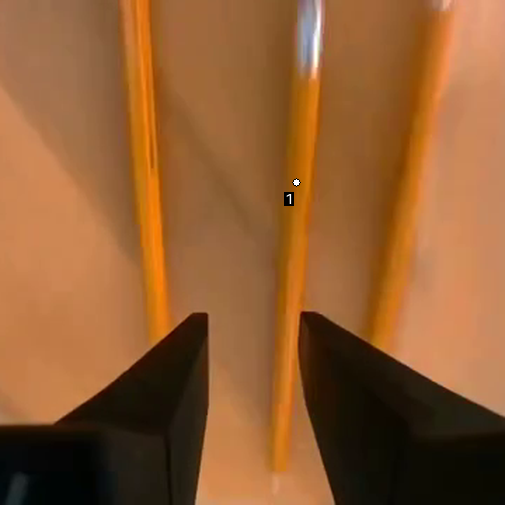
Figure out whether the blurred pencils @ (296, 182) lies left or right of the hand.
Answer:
In this image, the blurred pencils @ (296, 182) sit on the gripper's right.
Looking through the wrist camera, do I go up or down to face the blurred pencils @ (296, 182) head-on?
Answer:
Judging by the wrist camera, the tool tip reaches alignment with the blurred pencils @ (296, 182) by moving up.
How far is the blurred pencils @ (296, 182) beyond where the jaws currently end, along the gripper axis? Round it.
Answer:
The forward offset of the blurred pencils @ (296, 182) from the gripper's fingertips along the tool axis is 0.03 m.
